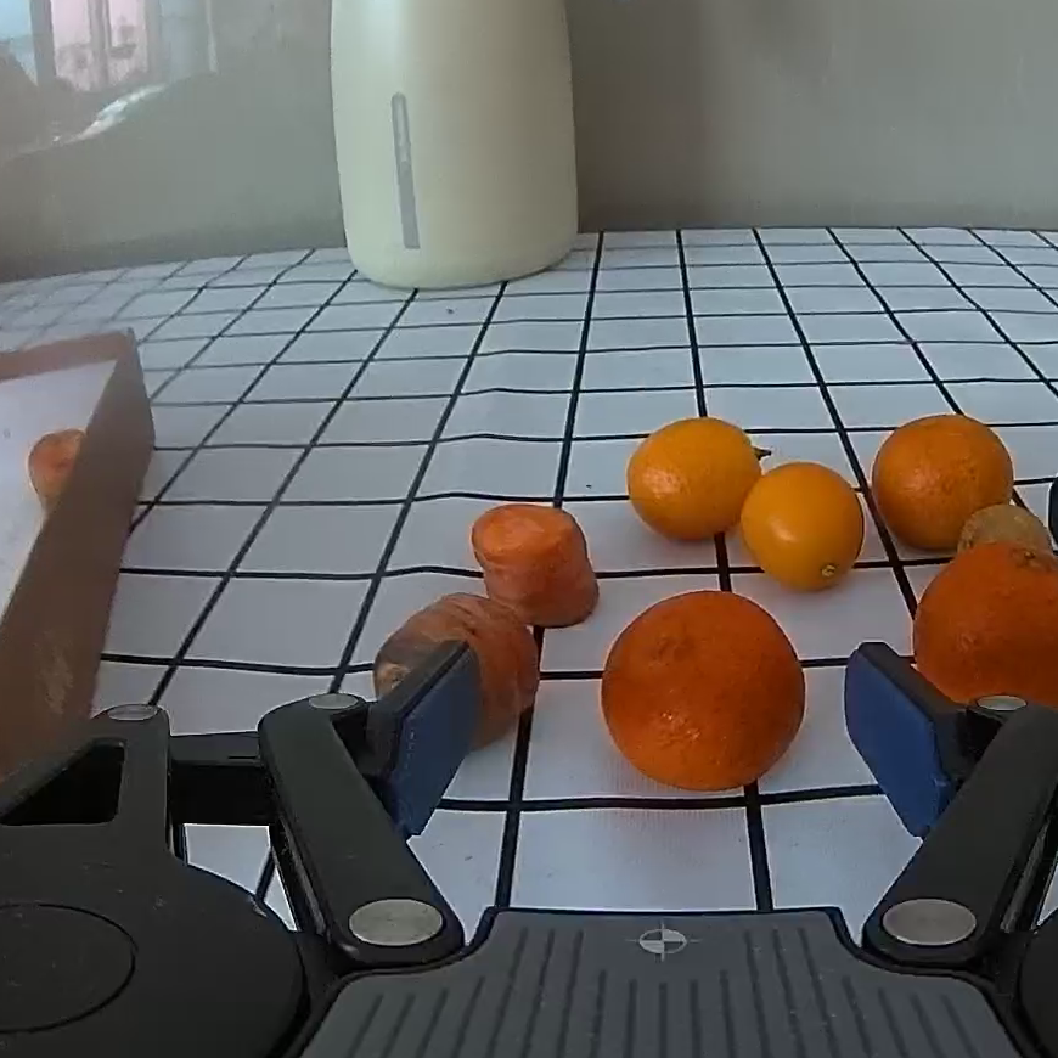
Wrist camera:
Do you know how wide the large round deep-orange mandarin is?
About 3.9 cm
